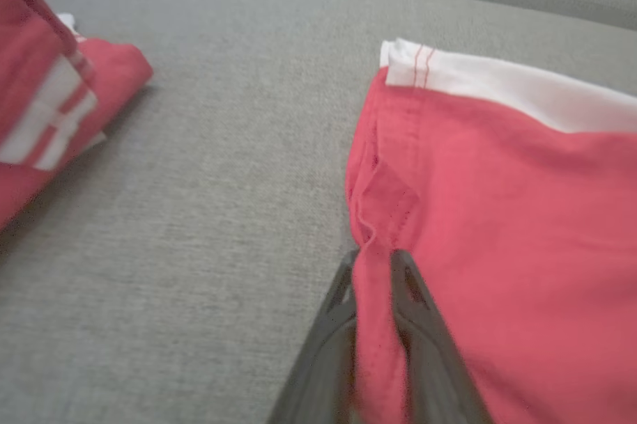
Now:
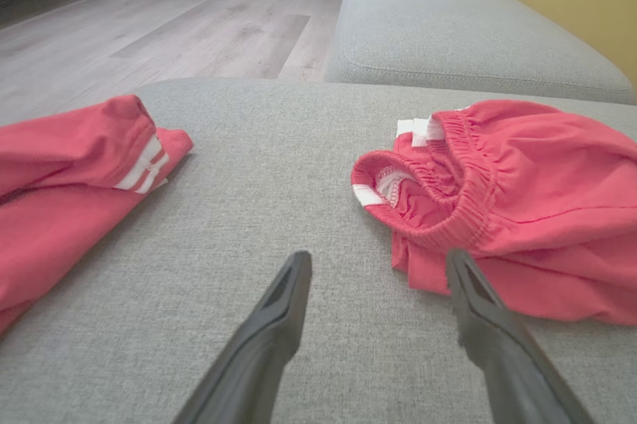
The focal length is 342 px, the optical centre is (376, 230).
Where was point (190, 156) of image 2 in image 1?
[148, 91]
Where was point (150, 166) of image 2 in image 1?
[57, 118]
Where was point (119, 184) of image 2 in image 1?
out of view
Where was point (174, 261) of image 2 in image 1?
[102, 309]
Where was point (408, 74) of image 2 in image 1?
out of view
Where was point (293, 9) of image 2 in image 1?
out of view
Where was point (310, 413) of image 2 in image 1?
out of view
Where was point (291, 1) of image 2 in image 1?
out of view
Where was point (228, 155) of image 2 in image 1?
[210, 94]
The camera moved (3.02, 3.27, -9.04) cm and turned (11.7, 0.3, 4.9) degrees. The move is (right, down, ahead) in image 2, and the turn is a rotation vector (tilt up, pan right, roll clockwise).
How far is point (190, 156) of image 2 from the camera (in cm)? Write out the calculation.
Same point in image 1: (148, 91)
Lens distortion: too large to triangulate
Depth ≈ 25.0 cm
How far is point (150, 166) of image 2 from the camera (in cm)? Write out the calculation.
Same point in image 1: (57, 118)
Lens distortion: too large to triangulate
Depth ≈ 19.6 cm
